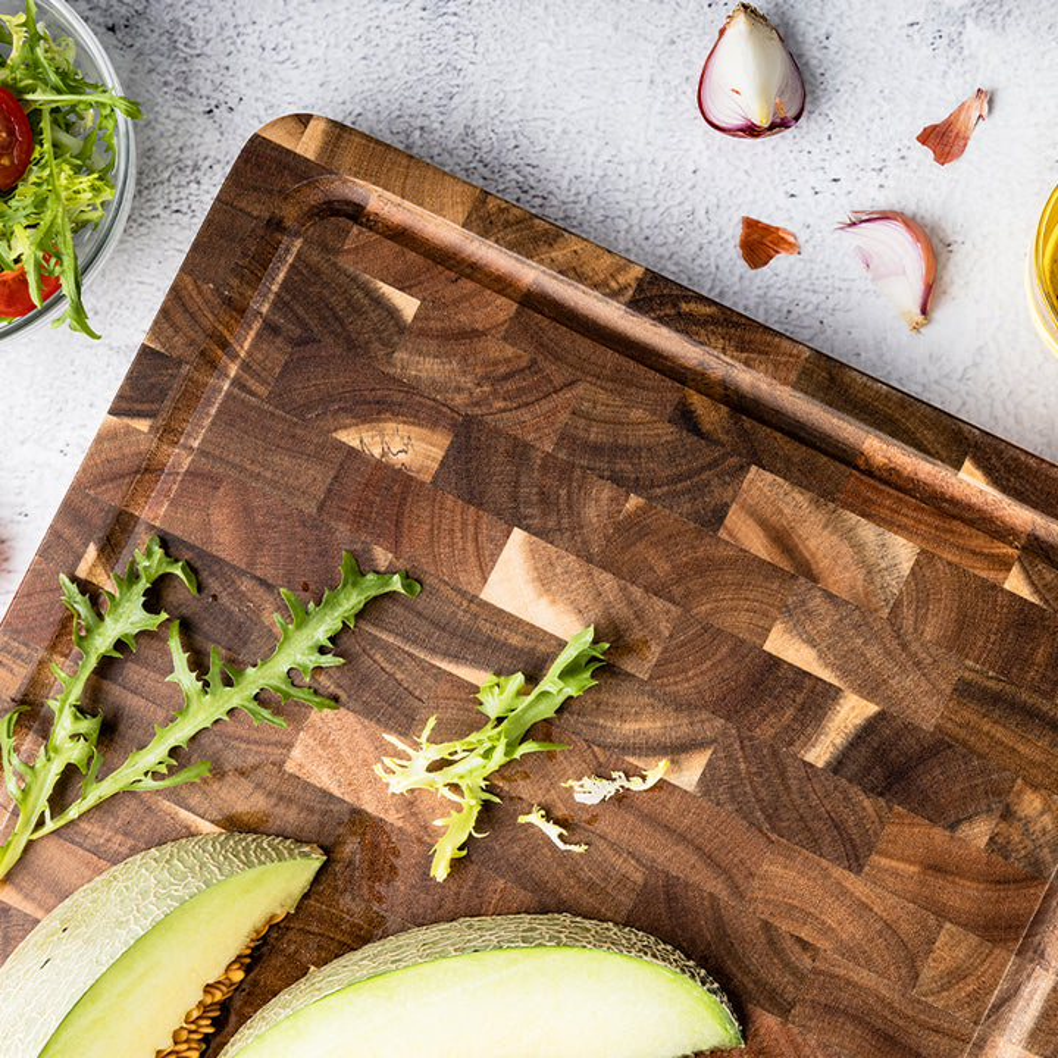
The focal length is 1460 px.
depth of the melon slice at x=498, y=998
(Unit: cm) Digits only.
40.9

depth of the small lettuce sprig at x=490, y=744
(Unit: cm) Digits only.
42.2

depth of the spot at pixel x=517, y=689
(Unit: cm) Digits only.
42.3

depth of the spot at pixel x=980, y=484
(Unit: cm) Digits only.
42.1

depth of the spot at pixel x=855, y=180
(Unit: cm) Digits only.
44.1

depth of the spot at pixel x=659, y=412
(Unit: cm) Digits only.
43.0

